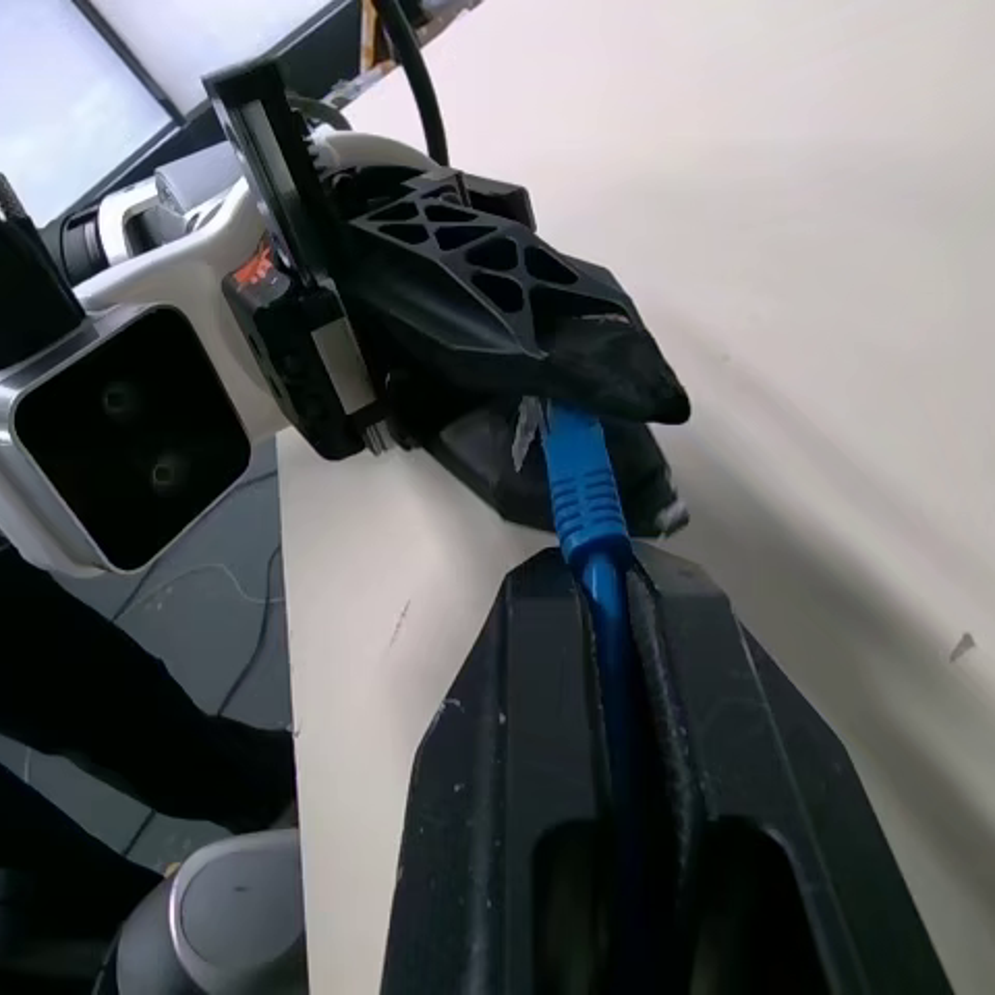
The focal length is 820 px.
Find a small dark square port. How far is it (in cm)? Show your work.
Pixel: (137, 436)
Edges: (63, 496), (219, 379)
Apparent size = sqrt((219 - 63)**2 + (496 - 379)**2) = 195 px
Actual size ~ 3.8 cm
Depth = focal length * actual size / apparent size = 820 * 3.8 / 195 = 16.0 cm
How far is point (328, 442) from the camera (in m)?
0.17
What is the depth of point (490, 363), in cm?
11.4
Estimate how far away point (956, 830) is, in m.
0.14
